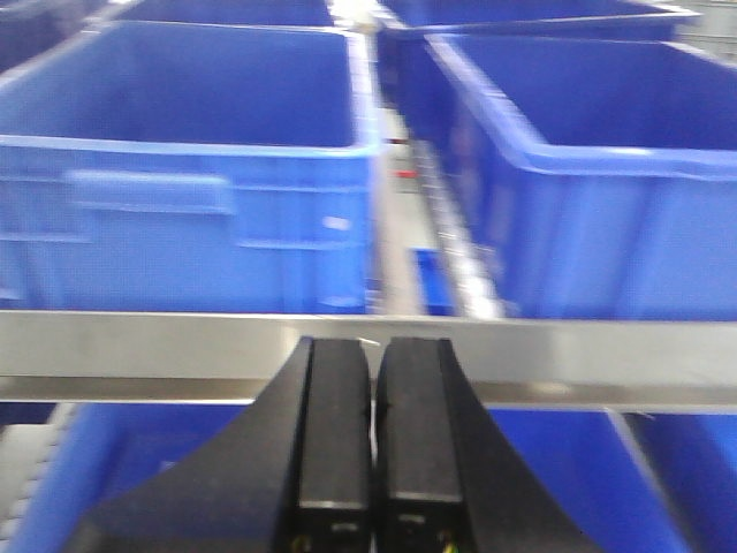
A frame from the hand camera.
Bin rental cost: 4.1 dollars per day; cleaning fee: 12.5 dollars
Distance from camera to point (x=257, y=440): does it exceed 0.1 m? True or false?
Answer:
False.
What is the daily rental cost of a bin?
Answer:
4.1 dollars per day
Estimate how far from the lens the rail seen at (x=138, y=350) is. Use metres. Roughly is fine. Answer in a sentence.
Answer:
That's 0.48 m.
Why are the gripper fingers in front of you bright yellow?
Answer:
They aren't yellow; they're black.
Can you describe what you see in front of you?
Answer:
I see blue plastic bins sitting on a rack with metal rails, with more blue bins on the level below. My two dark gripper fingers point toward the rack from the bottom of the view. The background is somewhat blurry.
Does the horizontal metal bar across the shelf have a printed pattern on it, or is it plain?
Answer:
It looks plain, with a smooth silvery surface and no printed pattern.
How far does point (x=119, y=207) lie from the point of view of this shot? Use metres. Roughly is fine. Tell me briefly.
Answer:
Looks like 0.42 m.
Give me the range from the camera to point (x=591, y=61). Use metres. Roughly is fine. Tell me briefly.
Answer:
Somewhere near 0.78 m.
